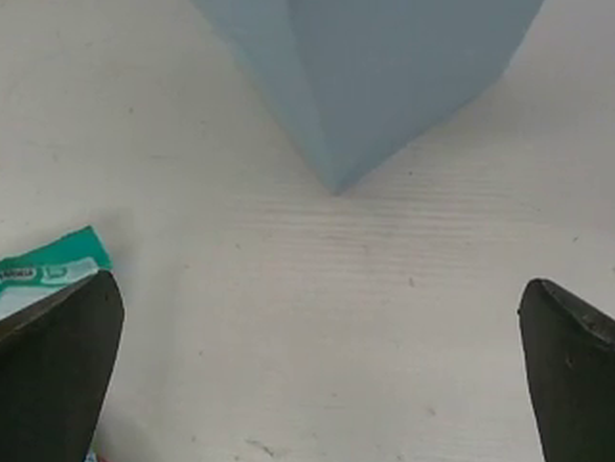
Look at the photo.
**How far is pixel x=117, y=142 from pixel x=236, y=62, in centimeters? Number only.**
7.8

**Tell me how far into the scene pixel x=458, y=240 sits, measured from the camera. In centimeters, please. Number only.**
39.2

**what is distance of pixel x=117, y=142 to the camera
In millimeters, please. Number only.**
413

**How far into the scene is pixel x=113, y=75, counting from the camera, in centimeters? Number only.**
41.6

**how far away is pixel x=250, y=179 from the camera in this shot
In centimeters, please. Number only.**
40.4

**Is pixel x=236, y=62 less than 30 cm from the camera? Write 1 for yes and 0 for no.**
0

